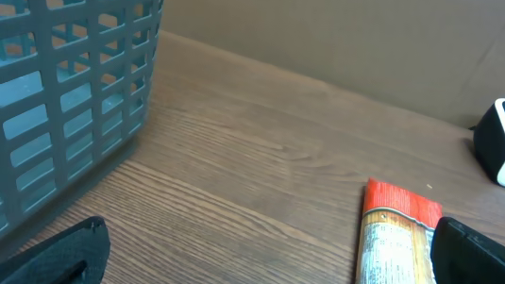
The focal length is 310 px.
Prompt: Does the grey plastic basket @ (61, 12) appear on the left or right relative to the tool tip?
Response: left

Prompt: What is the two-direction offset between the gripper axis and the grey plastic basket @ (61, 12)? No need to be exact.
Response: 113 millimetres left / 55 millimetres up

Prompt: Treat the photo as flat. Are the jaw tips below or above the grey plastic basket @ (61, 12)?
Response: below

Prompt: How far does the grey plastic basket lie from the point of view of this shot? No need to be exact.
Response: ~170 millimetres

